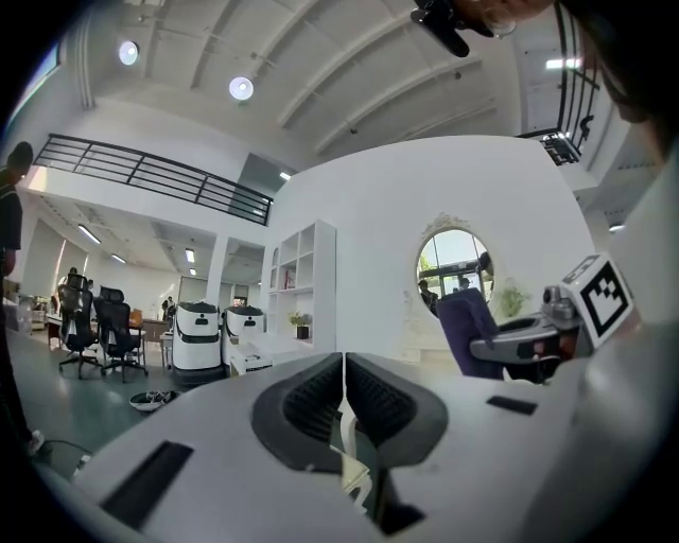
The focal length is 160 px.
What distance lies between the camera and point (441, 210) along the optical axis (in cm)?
91.4

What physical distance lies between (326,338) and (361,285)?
1.787ft

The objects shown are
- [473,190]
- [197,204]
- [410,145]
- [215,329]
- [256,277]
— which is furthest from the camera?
[256,277]

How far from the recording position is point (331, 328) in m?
1.357

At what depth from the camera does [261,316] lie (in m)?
2.189

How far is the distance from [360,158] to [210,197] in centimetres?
300.7

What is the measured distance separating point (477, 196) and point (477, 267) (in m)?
0.457

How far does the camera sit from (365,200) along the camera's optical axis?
1405 millimetres

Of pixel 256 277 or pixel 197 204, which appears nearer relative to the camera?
pixel 197 204

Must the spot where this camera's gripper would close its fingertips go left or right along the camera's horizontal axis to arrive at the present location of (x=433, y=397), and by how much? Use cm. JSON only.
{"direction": "right", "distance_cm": 3.5}

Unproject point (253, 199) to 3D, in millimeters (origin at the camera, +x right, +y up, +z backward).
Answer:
(-1925, 1548, -3110)

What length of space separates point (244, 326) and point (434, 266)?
7.598ft

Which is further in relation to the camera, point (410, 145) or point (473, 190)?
point (410, 145)

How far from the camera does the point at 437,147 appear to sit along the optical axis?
3.193 ft

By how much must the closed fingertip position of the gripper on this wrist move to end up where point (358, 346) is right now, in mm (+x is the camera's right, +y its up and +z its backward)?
(134, -560, -1091)

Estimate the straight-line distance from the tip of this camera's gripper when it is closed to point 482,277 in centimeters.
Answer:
95.9

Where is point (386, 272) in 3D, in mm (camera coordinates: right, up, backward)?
(338, -16, -1138)

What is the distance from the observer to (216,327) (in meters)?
1.747

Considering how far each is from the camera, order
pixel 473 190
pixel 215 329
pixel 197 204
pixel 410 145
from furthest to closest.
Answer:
pixel 197 204 → pixel 215 329 → pixel 410 145 → pixel 473 190

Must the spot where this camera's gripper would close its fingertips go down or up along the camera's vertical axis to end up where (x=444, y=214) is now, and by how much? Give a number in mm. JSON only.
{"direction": "up", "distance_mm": 398}

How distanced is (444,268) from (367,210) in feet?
2.713

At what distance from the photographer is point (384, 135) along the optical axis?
379.4cm

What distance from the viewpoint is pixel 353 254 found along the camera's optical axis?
1.393 metres

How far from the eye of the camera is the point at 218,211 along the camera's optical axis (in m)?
2.517

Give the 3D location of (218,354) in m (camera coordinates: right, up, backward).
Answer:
(-1.637, -1.142, -1.682)

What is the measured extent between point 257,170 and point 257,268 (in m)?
3.169

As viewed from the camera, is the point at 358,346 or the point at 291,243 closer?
the point at 358,346
